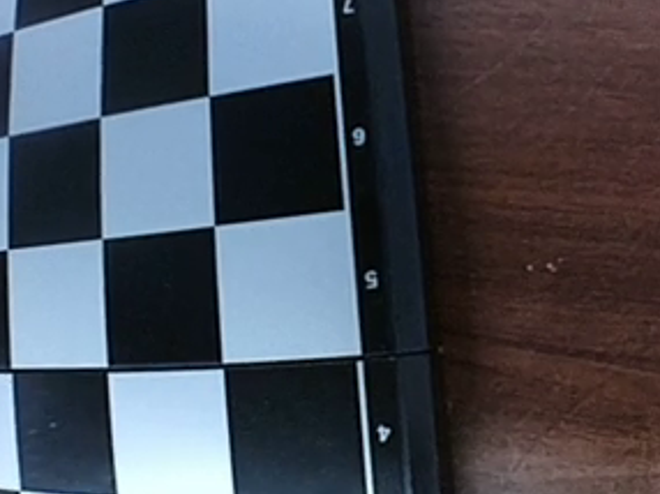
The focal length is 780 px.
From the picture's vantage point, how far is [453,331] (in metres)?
0.18

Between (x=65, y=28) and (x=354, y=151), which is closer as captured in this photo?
(x=354, y=151)

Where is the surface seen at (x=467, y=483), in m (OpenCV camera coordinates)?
(0.031, 0.055, 0.173)

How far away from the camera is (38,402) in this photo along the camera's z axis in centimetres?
19.2

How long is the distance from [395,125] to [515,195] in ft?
0.11

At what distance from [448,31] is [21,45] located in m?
0.12

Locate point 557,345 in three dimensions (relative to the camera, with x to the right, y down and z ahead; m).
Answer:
(0.051, 0.022, 0.170)

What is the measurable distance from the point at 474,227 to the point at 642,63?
0.06m

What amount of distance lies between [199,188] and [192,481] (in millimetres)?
69

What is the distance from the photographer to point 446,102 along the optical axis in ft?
0.60

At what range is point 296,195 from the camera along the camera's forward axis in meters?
0.17

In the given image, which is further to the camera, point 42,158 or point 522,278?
point 42,158

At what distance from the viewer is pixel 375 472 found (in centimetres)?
16.4

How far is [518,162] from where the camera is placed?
0.578 feet

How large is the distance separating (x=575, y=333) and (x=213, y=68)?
0.10 m

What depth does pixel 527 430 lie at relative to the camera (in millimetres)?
170

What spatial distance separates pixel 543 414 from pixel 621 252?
0.132 feet

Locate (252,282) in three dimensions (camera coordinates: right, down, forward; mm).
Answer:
(-17, 8, 176)

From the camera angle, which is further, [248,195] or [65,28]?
[65,28]

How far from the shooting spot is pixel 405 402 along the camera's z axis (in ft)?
0.54

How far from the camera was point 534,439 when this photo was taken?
0.556ft
